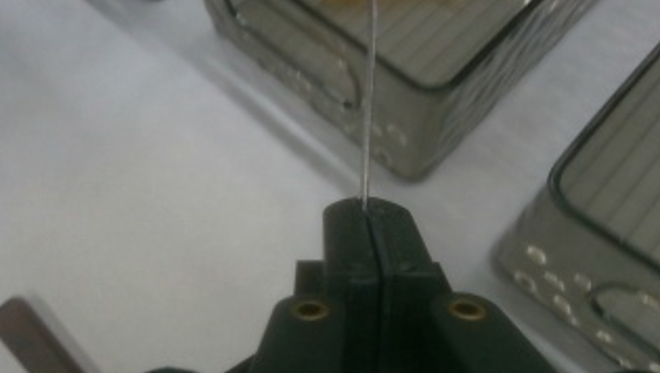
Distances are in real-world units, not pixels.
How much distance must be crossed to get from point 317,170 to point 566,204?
0.390ft

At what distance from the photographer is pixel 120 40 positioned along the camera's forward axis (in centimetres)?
26.3

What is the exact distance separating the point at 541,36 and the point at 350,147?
0.096 m

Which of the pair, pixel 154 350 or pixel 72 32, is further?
pixel 72 32

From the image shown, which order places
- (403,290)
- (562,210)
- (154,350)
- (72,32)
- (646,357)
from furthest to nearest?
(72,32) > (154,350) > (646,357) > (562,210) > (403,290)

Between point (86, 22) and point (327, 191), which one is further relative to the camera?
point (86, 22)

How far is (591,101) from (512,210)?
0.073 metres

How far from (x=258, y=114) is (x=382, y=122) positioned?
8.0 cm

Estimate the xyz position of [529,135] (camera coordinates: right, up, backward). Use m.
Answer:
(0.096, 0.025, -0.222)

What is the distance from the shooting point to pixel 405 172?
207mm

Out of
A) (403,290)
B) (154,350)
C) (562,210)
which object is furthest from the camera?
(154,350)

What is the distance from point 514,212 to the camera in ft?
0.680

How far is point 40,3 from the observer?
0.914ft

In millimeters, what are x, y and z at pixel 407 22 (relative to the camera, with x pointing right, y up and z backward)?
(42, 89, -251)

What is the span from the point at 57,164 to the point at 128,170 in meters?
0.040

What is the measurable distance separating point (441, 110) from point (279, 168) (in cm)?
9.4

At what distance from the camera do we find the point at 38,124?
0.243 meters

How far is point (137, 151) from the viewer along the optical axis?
0.233 meters

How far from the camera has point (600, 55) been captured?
238 millimetres

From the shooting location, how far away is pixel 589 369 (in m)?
0.179

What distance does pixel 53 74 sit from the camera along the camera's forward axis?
257 mm

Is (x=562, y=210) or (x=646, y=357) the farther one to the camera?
(x=646, y=357)

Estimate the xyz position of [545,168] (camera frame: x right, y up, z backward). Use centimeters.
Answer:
(10.1, 0.8, -21.5)
